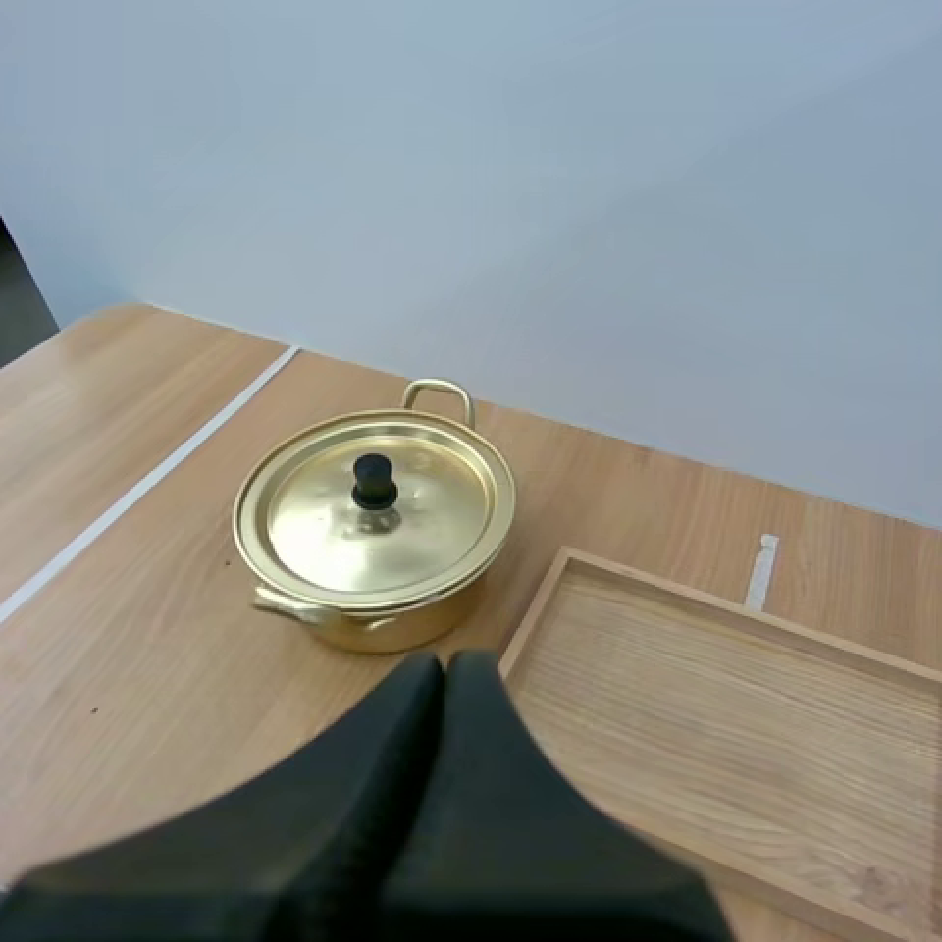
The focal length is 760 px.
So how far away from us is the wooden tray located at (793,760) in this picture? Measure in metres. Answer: approximately 0.417m
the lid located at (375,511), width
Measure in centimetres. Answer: approximately 16.5cm
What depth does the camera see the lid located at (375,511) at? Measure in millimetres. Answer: approximately 451mm
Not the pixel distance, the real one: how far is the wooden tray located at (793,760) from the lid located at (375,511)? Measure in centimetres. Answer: approximately 27.5cm
